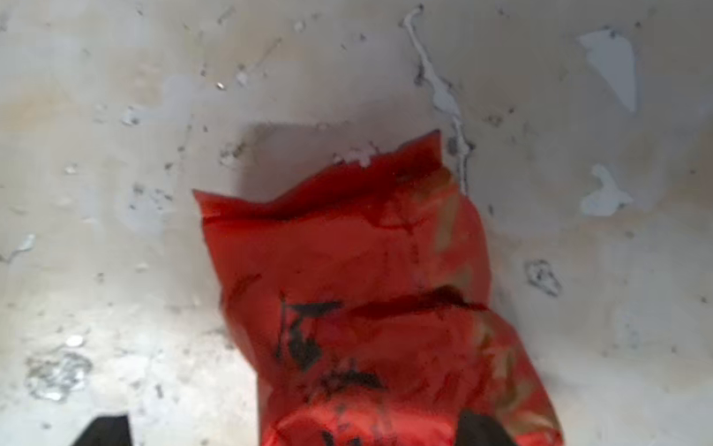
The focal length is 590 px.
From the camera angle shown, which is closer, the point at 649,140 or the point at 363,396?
the point at 363,396

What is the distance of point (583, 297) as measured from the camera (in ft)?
0.510

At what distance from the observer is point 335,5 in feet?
0.437

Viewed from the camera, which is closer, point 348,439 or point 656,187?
point 348,439

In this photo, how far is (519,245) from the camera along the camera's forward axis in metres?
0.151

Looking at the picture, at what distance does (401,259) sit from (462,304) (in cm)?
1.7

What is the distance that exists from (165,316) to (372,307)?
0.052m

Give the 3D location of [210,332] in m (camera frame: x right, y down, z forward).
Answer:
(-0.036, 0.024, 0.144)

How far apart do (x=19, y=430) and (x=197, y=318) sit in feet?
0.166

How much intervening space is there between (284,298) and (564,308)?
0.071 meters

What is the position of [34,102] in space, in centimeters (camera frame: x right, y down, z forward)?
(-7.5, -2.6, 12.6)

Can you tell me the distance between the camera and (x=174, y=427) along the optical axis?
14.7 centimetres

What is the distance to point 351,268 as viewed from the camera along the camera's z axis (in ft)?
0.398

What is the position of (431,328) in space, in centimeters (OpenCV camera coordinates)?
(1.4, 1.9, 12.8)

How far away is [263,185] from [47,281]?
0.056 m

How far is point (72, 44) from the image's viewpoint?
0.411 ft

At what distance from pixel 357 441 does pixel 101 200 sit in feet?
0.244

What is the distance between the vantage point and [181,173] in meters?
0.135

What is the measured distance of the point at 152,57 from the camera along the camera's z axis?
0.129 metres

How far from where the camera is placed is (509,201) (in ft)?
0.487
